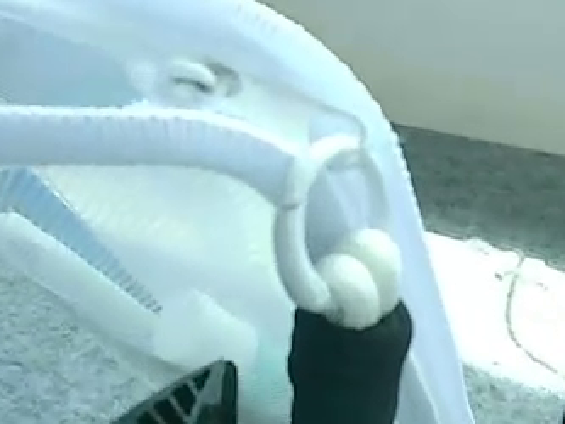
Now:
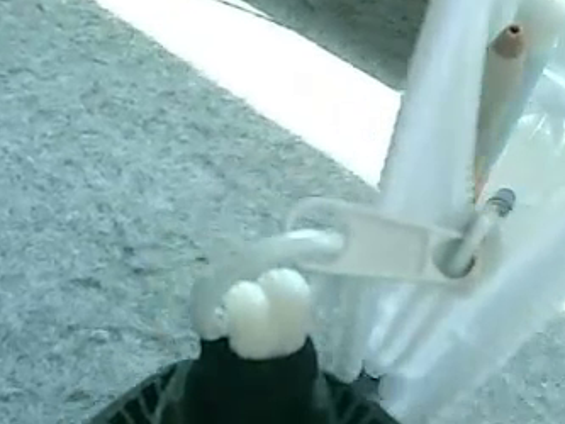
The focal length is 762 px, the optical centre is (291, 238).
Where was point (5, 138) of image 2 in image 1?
[78, 397]
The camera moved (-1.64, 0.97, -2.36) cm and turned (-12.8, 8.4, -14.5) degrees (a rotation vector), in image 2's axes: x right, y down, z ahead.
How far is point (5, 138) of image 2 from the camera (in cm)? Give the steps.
In image 1: (78, 397)
Lens distortion: small
With the camera's turn undone = (78, 397) rotated by (12.8, -8.4, 14.5) degrees = (-57, 155)
Shift in x = -57 - 5 = -62 px
Pixels from centre = -57 - 291 = -348 px
Depth = (focal length × move right - pixels from centre × move ahead) / shift = (762 × (-1.64) - (-348) × (-2.36)) / (-62) = (-1249.68 - 821.28) / (-62) = -2070.96 / (-62) = 33.4 cm
